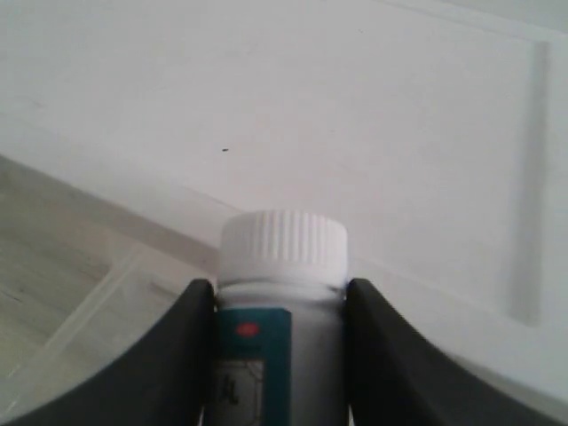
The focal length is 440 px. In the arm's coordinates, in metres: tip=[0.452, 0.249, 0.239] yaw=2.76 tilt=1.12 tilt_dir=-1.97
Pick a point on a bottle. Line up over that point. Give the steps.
Bottle: pixel (282, 328)
Where the gripper would land: (280, 310)
Error right in the picture ≈ 0.000 m
Error up in the picture ≈ -0.015 m
Picture right, in the arm's axes = (cos(yaw), sin(yaw)) = (cos(2.76), sin(2.76)) = (-0.928, 0.372)
Picture up, in the arm's axes = (-sin(yaw), cos(yaw)) = (-0.372, -0.928)
Move = error right × picture right + error up × picture up = 0.000 × (-0.928, 0.372) + (-0.015) × (-0.372, -0.928) = (0.006, 0.014) m
Target = tip + move = (0.452, 0.249) + (0.006, 0.014) = (0.458, 0.263) m
Distance to move = √(0.006² + 0.014²) = 0.015 m
Lined up before moving (within 0.02 m)? 0.015 < 0.02, so yes
